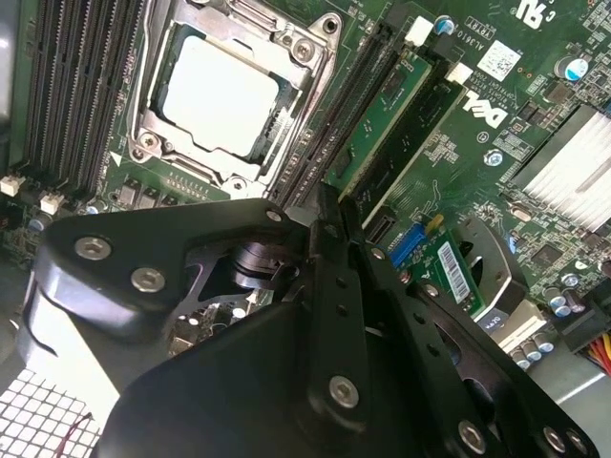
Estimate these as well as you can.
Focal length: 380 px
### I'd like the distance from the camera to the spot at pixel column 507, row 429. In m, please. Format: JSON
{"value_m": 0.086}

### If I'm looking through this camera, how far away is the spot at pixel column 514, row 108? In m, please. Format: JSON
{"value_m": 0.161}

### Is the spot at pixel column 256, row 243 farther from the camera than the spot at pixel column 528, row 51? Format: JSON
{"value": false}

